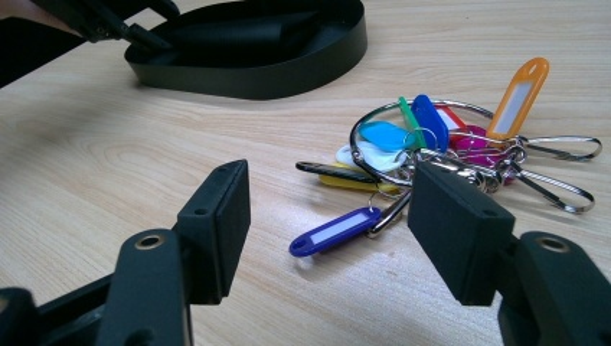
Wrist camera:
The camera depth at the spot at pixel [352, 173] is 16.7 centimetres.
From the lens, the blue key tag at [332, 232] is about 14.8 centimetres away.
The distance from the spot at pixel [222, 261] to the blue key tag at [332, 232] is 8.2 centimetres.
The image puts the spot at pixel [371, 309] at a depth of 12.9 centimetres.
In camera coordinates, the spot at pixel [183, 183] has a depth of 21.5 centimetres.
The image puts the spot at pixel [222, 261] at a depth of 7.3 centimetres.
